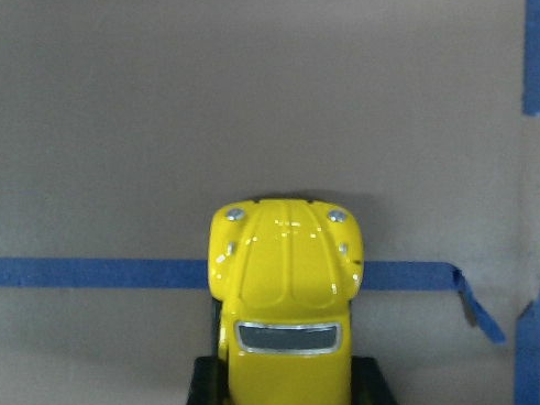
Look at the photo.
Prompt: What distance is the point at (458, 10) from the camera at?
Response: Its depth is about 7.1 inches.

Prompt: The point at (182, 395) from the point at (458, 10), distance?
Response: roughly 6.6 inches

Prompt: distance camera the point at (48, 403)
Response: The point at (48, 403) sits about 7.0 inches away.

